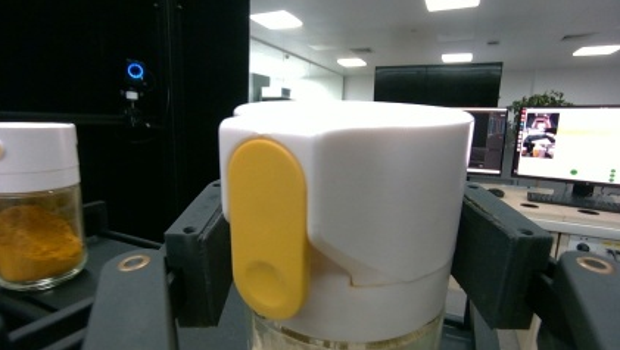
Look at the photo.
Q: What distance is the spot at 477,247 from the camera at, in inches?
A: 3.0 in.
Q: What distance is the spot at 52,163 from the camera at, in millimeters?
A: 244 mm.
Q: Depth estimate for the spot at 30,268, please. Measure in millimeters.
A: 242 mm.
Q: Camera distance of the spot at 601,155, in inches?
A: 52.8 in.
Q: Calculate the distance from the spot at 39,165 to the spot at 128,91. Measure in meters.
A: 1.208 m.
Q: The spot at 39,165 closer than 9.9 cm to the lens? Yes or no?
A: No.
